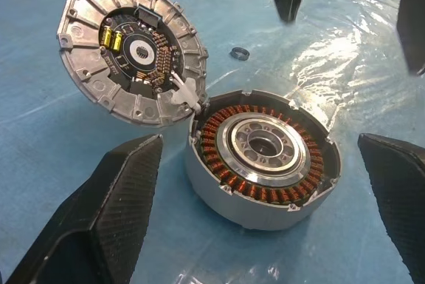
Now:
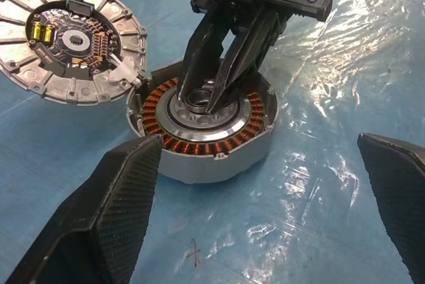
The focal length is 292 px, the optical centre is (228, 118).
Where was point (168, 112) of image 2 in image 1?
[230, 146]
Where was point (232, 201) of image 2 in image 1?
[284, 251]
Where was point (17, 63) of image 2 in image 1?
[89, 71]
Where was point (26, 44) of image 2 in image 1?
[98, 51]
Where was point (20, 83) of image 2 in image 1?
[89, 94]
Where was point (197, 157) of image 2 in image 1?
[269, 205]
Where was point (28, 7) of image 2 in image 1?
[103, 10]
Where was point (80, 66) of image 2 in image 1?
[143, 82]
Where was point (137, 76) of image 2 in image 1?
[198, 101]
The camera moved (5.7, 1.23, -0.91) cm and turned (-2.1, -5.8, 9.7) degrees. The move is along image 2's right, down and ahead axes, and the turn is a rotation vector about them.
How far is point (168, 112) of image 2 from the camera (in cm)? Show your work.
Match in image 1: (230, 146)
Lens distortion: small
With the camera's turn undone = (230, 146) rotated by (2.1, 5.8, -9.7) degrees = (263, 132)
Shift in x = 263 − 168 = 95 px
Pixels from centre = 263 − 228 = 35 px
Depth = (focal length × move right − pixels from centre × move ahead) / shift = (292 × 5.7 − 35 × (-0.91)) / 95 = (1664.4 − (-31.85)) / 95 = 1696.25 / 95 = 17.9 cm
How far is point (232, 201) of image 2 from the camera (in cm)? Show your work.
Match in image 1: (284, 251)
Lens distortion: small
With the camera's turn undone = (284, 251) rotated by (2.1, 5.8, -9.7) degrees = (335, 228)
Shift in x = 335 − 232 = 103 px
Pixels from centre = 335 − 228 = 107 px
Depth = (focal length × move right − pixels from centre × move ahead) / shift = (292 × 5.7 − 107 × (-0.91)) / 103 = (1664.4 − (-97.37)) / 103 = 1761.77 / 103 = 17.1 cm
